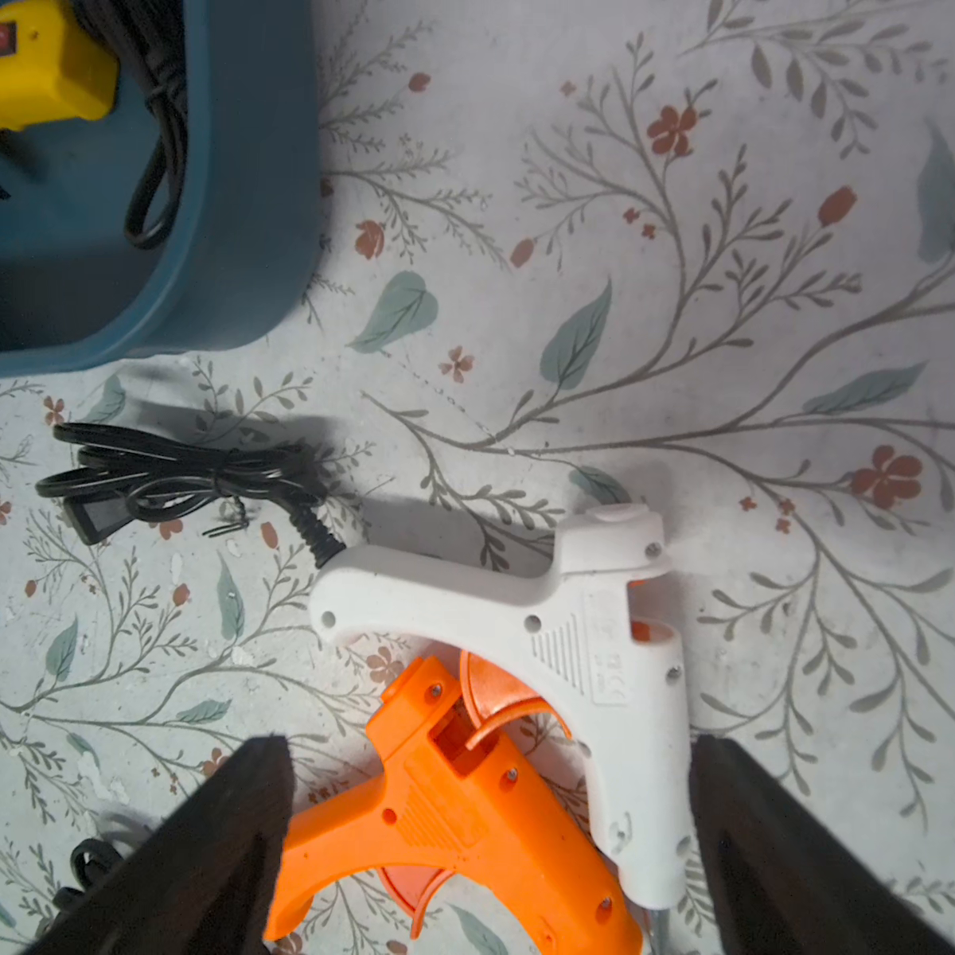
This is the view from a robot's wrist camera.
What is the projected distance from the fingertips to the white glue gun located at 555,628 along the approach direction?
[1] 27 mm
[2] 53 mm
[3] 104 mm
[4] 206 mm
[2]
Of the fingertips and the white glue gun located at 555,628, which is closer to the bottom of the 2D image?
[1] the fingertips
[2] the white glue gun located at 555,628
[1]
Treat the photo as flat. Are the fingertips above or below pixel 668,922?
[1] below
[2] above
[2]
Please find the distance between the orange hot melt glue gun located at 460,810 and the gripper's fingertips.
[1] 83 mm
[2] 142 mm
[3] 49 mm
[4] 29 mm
[1]
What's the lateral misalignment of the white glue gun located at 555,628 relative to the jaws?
Right 18 mm
